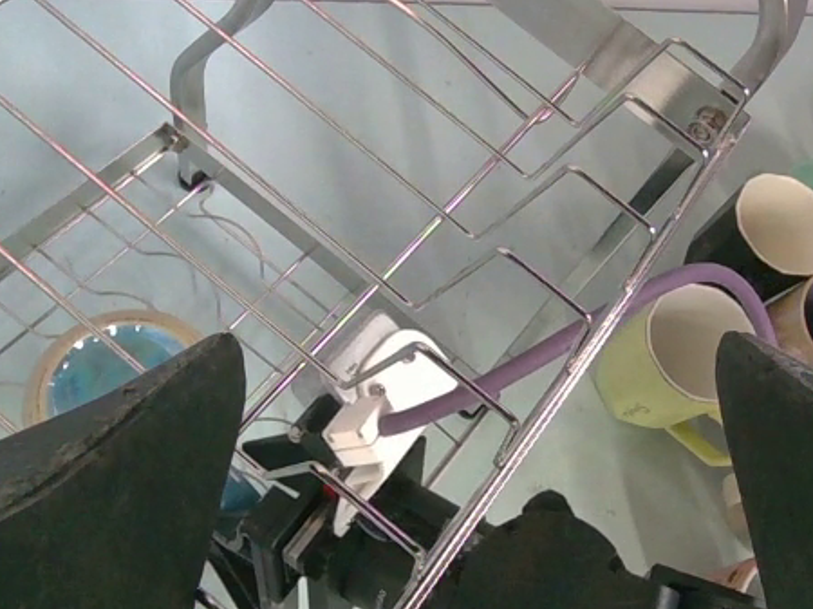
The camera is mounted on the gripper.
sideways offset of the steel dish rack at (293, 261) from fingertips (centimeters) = left by 14.7
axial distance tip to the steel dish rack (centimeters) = 27.7
